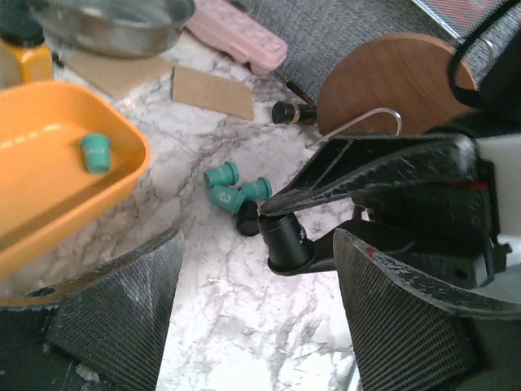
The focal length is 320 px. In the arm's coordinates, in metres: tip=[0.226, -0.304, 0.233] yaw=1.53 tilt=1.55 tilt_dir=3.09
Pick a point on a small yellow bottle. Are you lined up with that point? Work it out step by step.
Small yellow bottle: at (26, 59)
Going straight down, the gripper lands at: (158, 347)
Offset right in the image ≈ -0.211 m
Offset up in the image ≈ 0.261 m
Image right, in the arm's axes = (cos(yaw), sin(yaw)) = (cos(1.53), sin(1.53)) = (0.041, 0.999)
Image up, in the arm's axes = (-sin(yaw), cos(yaw)) = (-0.999, 0.041)
Move = offset right * image right + offset up * image up = -0.211 * (0.041, 0.999) + 0.261 * (-0.999, 0.041) = (-0.269, -0.200) m
Goal = tip + move = (0.226, -0.304) + (-0.269, -0.200) = (-0.043, -0.504) m
Length of the move = sqrt((-0.269)^2 + (-0.200)^2) = 0.335 m
Lined up (within 0.02 m)? 0.335 >= 0.02, so no
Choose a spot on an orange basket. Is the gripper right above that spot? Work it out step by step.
Orange basket: at (51, 197)
Going straight down, the gripper lands at: (158, 347)
Offset right in the image ≈ -0.146 m
Offset up in the image ≈ 0.140 m
Image right, in the arm's axes = (cos(yaw), sin(yaw)) = (cos(1.53), sin(1.53)) = (0.041, 0.999)
Image up, in the arm's axes = (-sin(yaw), cos(yaw)) = (-0.999, 0.041)
Move = offset right * image right + offset up * image up = -0.146 * (0.041, 0.999) + 0.140 * (-0.999, 0.041) = (-0.146, -0.140) m
Goal = tip + move = (0.226, -0.304) + (-0.146, -0.140) = (0.080, -0.444) m
Length of the move = sqrt((-0.146)^2 + (-0.140)^2) = 0.202 m
Lined up (within 0.02 m)? 0.202 >= 0.02, so no
